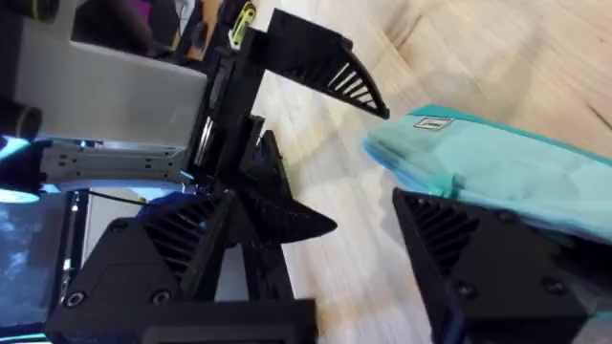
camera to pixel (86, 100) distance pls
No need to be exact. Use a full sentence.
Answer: The depth of pixel (86, 100) is 0.20 meters.
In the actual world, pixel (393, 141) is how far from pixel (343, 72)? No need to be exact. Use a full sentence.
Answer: Measured point to point, pixel (393, 141) and pixel (343, 72) are 0.09 meters apart.
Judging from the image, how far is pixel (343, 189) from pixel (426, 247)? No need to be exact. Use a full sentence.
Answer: The distance from pixel (343, 189) to pixel (426, 247) is 0.34 meters.
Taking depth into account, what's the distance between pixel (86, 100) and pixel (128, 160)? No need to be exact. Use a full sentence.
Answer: From pixel (86, 100) to pixel (128, 160) it is 0.36 meters.
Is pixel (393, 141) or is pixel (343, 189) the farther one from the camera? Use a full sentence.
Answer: Comparing pixel (393, 141) with pixel (343, 189), the object at greater depth is pixel (343, 189).
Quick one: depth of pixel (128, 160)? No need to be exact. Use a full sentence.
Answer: The distance from the camera to pixel (128, 160) is 0.53 meters.
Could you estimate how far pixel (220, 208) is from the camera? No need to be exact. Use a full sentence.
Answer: The z-distance from the camera to pixel (220, 208) is 0.16 meters.
